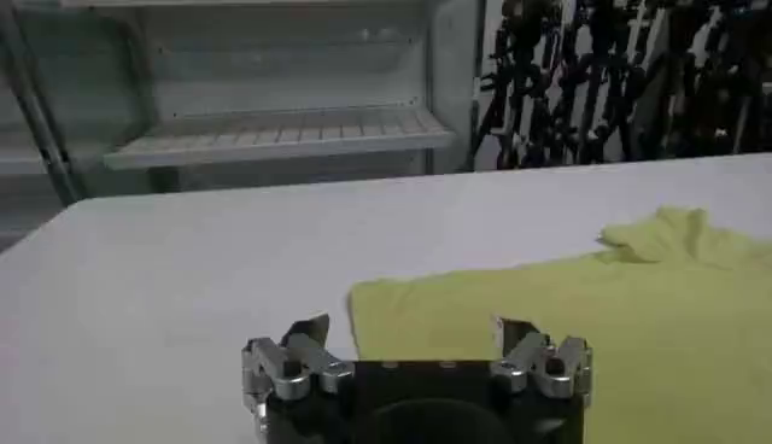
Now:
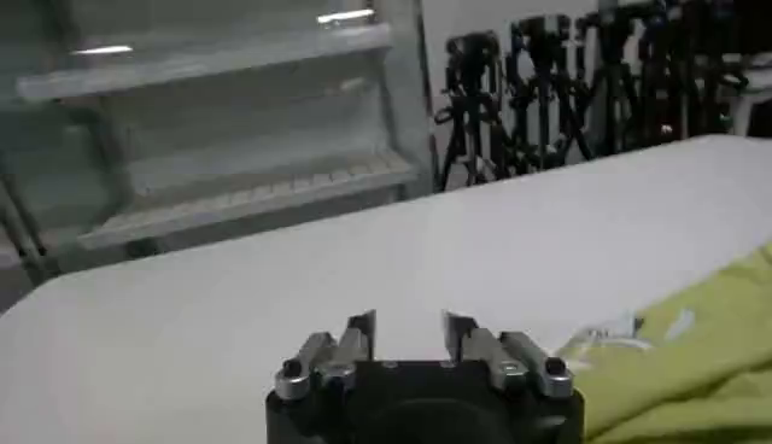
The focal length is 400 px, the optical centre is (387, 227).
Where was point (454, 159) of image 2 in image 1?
[488, 130]
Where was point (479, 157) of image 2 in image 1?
[516, 133]
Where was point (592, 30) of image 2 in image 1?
[662, 11]
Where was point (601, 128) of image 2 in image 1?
[648, 121]
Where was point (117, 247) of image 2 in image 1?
[141, 171]
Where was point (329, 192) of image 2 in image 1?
[358, 146]
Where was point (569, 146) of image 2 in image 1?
[610, 135]
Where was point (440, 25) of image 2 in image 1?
out of view
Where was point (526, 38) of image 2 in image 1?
[591, 10]
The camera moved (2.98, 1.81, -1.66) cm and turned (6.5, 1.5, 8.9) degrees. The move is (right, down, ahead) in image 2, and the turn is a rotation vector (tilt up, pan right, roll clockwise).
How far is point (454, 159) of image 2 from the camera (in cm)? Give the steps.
Match in image 1: (488, 130)
Lens distortion: small
Corrected for the turn = (488, 130) rotated by (-6.5, -1.5, -8.9) degrees = (463, 164)
Parallax in x = 463 − 454 = 9 px, too small to triangulate
Depth ≈ 146.5 cm
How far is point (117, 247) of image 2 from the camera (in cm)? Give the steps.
Match in image 1: (141, 171)
Lens distortion: small
Corrected for the turn = (141, 171) rotated by (-6.5, -1.5, -8.9) degrees = (125, 256)
Parallax in y = 256 − 247 = 9 px, too small to triangulate
Depth ≈ 120.8 cm
